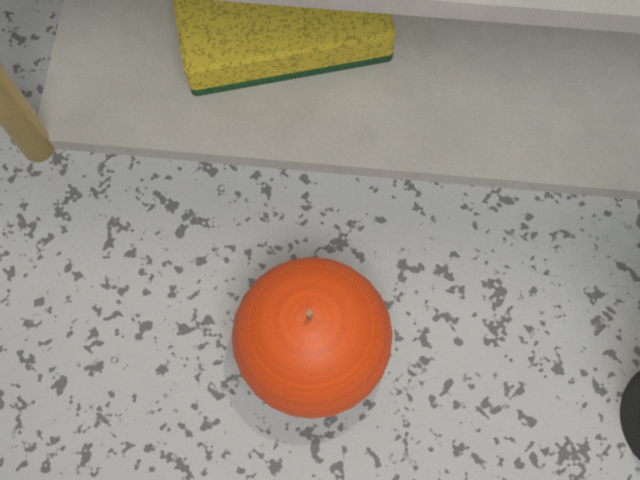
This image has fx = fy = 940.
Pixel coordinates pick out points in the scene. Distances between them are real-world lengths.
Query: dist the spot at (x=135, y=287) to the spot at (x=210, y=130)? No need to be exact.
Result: Approximately 4 inches.
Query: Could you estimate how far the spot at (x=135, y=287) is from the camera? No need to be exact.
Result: Approximately 19 inches.
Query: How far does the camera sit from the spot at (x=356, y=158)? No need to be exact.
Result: Approximately 19 inches.
